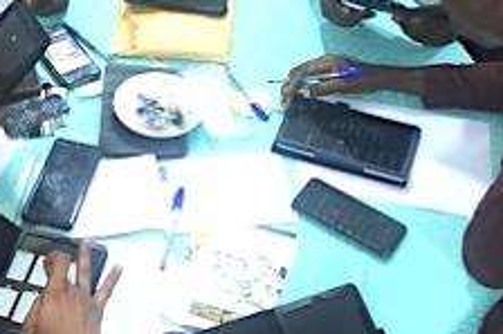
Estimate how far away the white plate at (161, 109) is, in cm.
184.7
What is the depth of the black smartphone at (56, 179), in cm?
170.6
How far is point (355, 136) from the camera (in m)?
1.816
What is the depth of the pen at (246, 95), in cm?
189.4
